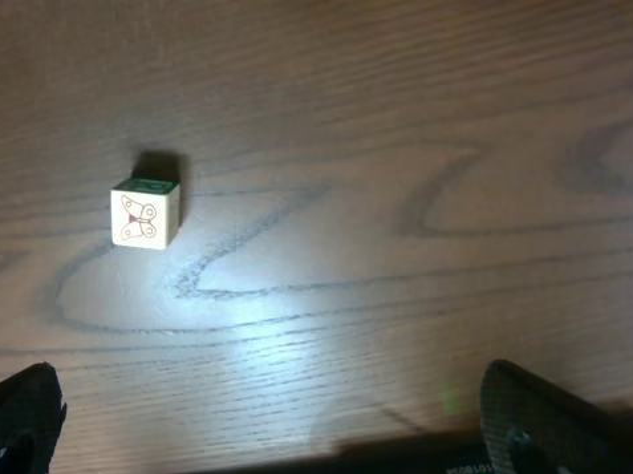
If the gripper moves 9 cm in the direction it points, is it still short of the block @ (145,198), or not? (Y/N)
Y
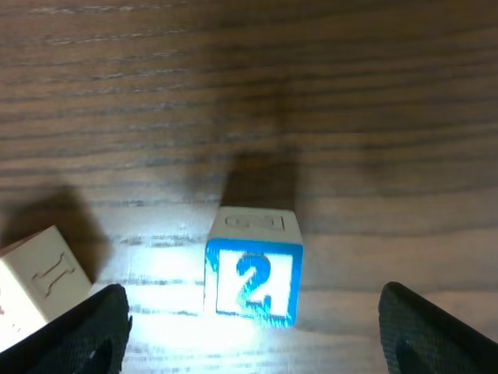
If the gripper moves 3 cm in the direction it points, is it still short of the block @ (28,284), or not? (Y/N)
N
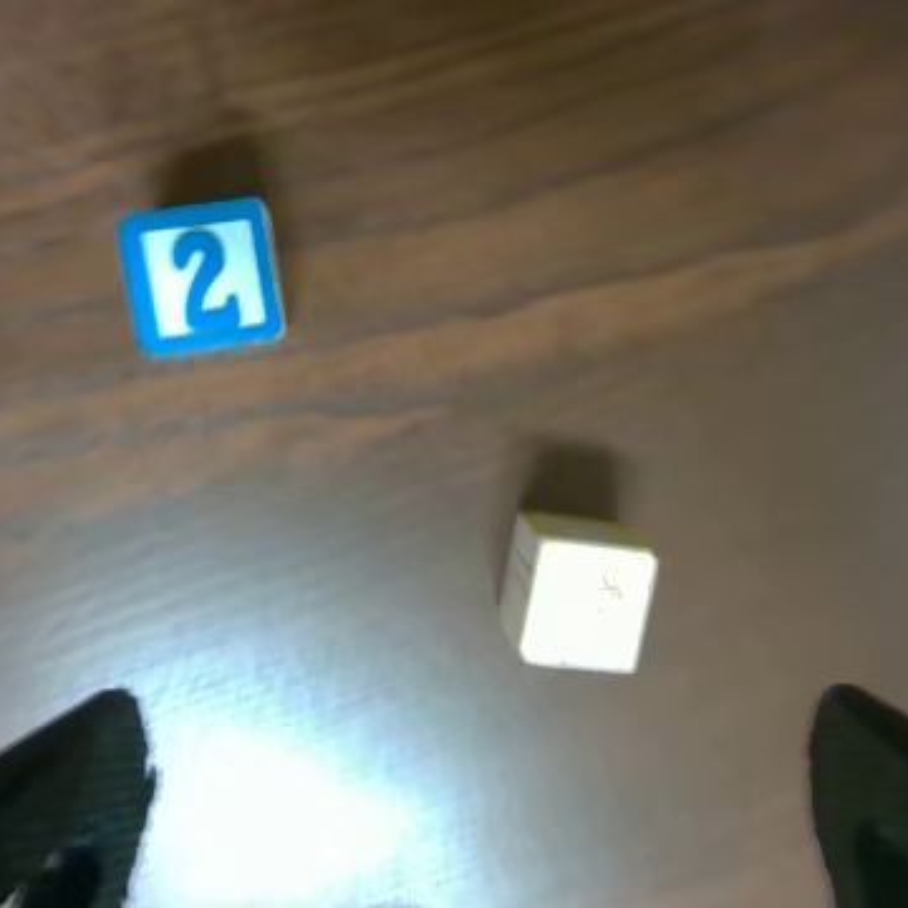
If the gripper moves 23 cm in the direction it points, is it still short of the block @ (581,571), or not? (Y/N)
N
